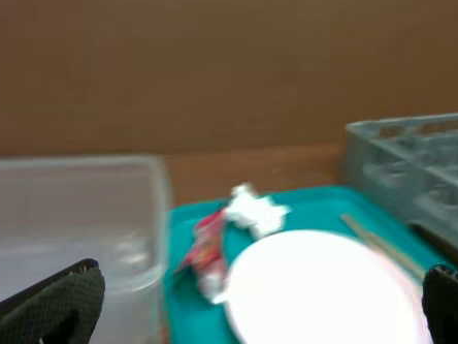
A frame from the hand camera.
How far should you strafe to line up with the teal tray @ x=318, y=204? right by 7.8cm
how far ahead of the gripper tips is the teal tray along its axis around 34.5cm
